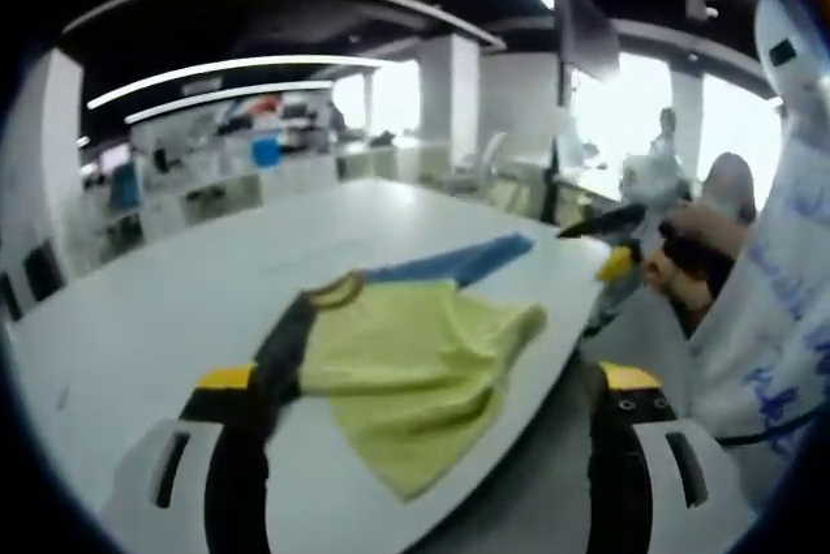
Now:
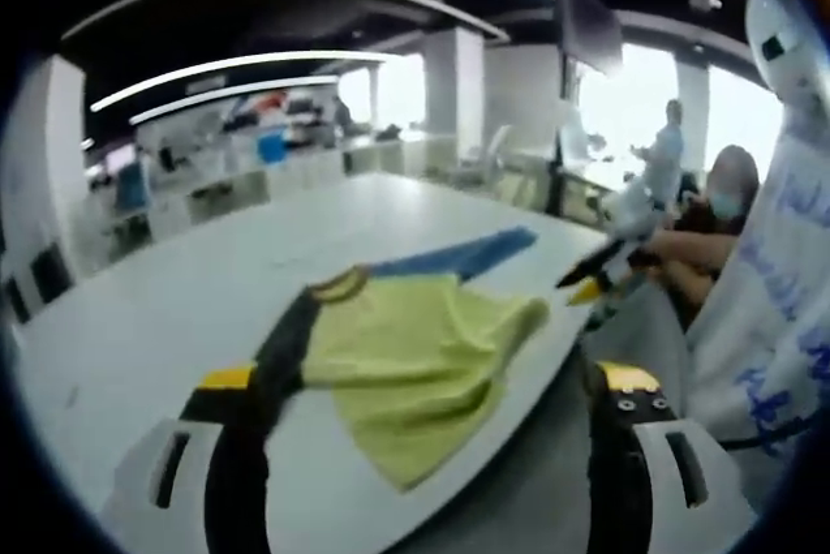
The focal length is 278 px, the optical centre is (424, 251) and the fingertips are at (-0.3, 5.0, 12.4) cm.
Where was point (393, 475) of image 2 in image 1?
[395, 484]
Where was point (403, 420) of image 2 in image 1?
[404, 427]
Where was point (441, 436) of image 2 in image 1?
[444, 443]
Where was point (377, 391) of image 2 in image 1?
[376, 398]
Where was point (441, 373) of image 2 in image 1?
[440, 380]
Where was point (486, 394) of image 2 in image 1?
[488, 401]
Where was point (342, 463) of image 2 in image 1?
[341, 471]
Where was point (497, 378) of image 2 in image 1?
[499, 385]
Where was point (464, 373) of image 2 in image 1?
[464, 380]
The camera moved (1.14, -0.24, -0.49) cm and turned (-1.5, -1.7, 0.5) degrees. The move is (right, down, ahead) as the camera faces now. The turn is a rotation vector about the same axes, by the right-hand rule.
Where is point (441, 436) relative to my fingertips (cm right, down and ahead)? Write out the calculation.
Match in image 1: (444, 443)
Lens distortion: too large to triangulate
Depth ≈ 25.3 cm
Right of the camera ≈ 1.8 cm
Down from the camera ≈ 20.0 cm
From the fingertips = (right, down, depth) − fingertips = (1.8, 20.0, 25.3) − (-0.3, 5.0, 12.4) = (2.1, 15.0, 12.9) cm
Between the fingers? no
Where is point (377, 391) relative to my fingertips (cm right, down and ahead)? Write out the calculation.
Match in image 1: (376, 398)
Lens distortion: too large to triangulate
Depth ≈ 30.4 cm
Right of the camera ≈ -5.8 cm
Down from the camera ≈ 17.0 cm
From the fingertips = (right, down, depth) − fingertips = (-5.8, 17.0, 30.4) − (-0.3, 5.0, 12.4) = (-5.5, 12.0, 18.0) cm
Between the fingers? no
